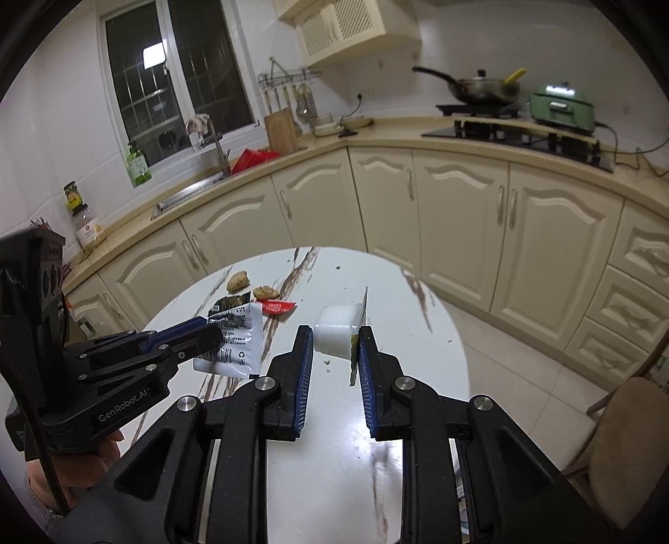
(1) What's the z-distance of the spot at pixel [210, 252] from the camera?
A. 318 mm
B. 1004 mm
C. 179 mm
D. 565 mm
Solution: B
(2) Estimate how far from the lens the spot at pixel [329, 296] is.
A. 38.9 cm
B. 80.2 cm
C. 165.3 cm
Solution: A
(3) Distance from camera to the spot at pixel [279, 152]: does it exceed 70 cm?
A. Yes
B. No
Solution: A
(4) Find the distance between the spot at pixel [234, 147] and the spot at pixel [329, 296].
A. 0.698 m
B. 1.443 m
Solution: B
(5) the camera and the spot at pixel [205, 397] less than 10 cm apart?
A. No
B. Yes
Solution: A
